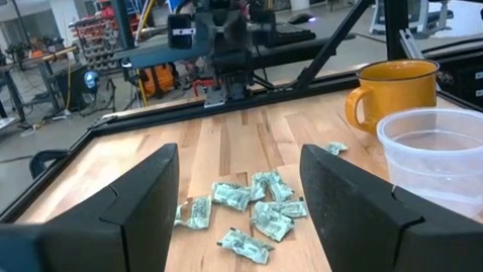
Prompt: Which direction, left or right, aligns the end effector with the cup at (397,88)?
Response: Pretty sure it's right.

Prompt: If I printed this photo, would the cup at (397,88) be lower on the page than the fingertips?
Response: No.

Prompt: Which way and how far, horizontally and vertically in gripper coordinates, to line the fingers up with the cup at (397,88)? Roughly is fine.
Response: Shift 20 cm to the right and 6 cm down.

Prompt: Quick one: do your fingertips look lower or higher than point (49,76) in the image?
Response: In the image, the fingertips appear lower than point (49,76).

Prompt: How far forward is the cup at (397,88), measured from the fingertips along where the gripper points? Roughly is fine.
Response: About 26 cm along the axis.

